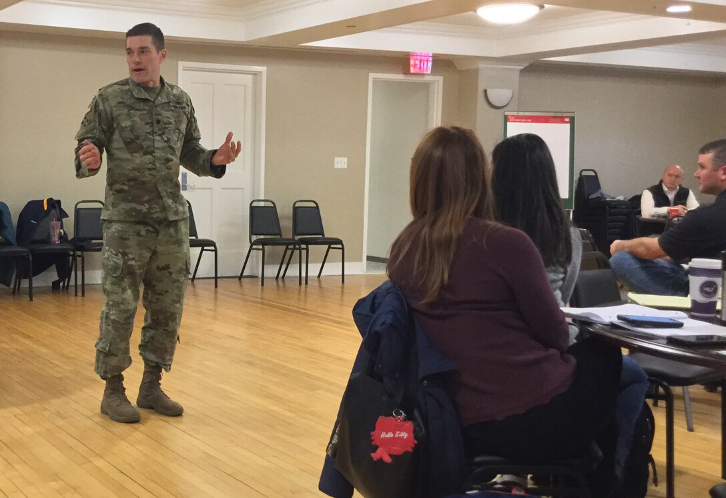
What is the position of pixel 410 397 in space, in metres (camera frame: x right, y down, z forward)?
(0.11, 0.34, 1.94)

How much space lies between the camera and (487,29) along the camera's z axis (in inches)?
358

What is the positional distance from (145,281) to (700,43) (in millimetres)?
8634

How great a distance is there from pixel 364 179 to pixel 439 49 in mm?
1638

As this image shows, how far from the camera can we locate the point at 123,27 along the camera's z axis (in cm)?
769

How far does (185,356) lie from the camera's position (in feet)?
16.5

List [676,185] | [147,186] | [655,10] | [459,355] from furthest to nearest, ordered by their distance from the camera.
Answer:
[676,185] → [655,10] → [147,186] → [459,355]

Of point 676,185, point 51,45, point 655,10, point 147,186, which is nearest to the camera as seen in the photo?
point 147,186

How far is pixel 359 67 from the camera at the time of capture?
30.8 feet

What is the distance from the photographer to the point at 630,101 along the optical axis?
11.1 m

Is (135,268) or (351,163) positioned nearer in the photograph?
(135,268)

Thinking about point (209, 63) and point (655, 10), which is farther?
point (209, 63)

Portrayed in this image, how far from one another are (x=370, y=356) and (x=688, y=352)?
74 centimetres

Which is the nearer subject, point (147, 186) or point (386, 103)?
point (147, 186)

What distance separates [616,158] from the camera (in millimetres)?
11055

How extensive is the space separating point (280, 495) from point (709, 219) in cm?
200

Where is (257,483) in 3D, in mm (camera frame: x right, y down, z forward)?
(-368, 822, 2986)

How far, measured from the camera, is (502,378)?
1.96m

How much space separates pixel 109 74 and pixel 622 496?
7.14m

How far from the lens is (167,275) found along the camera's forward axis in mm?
3689

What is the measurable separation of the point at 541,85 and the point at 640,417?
8.76 meters

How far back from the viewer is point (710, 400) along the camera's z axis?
437 centimetres

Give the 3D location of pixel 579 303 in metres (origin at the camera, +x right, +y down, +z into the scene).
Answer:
(0.85, 0.21, 3.35)
